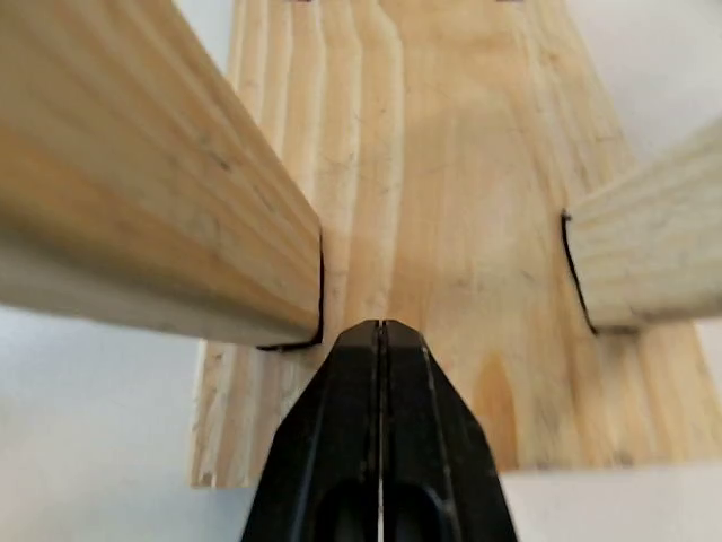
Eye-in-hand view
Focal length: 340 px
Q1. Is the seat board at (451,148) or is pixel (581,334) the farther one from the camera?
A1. The seat board at (451,148).

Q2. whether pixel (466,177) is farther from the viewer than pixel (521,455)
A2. Yes.

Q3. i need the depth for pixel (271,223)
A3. 3.0 inches.

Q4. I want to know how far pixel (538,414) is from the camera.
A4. 3.9 inches.

